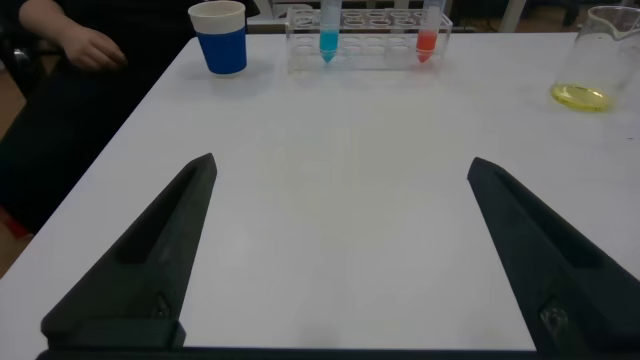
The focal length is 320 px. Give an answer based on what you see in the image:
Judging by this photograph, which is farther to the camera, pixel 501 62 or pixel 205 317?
pixel 501 62

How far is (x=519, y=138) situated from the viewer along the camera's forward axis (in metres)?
0.380

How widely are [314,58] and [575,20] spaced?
10.976 ft

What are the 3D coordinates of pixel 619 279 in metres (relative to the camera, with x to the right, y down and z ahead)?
(0.070, 0.023, 0.074)

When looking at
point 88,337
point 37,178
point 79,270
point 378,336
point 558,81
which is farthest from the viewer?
point 37,178

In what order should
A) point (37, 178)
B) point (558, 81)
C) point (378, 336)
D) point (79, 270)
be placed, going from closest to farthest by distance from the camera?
point (378, 336)
point (79, 270)
point (558, 81)
point (37, 178)

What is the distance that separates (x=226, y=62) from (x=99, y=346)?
1.510 feet

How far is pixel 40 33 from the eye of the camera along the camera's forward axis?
73.3 centimetres

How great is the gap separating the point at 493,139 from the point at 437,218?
0.154 meters

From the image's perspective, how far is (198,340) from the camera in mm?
219

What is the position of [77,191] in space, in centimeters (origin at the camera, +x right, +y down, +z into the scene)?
(-23.7, 1.3, 32.0)

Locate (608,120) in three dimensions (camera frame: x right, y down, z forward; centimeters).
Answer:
(37.4, -7.4, 40.7)

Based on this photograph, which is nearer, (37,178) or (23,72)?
(37,178)

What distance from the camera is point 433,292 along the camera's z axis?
0.243 m

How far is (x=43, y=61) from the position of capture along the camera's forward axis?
2.899 feet

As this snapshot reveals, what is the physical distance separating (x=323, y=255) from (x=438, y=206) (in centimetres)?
12.2

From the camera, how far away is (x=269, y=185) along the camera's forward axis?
32.6cm

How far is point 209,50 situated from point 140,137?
162mm

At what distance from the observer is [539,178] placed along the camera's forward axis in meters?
0.332

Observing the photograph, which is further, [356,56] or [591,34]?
[356,56]

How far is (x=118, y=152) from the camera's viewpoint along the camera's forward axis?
36.4 cm

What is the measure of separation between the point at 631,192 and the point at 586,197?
0.162 feet

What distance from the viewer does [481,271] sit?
25.6 centimetres
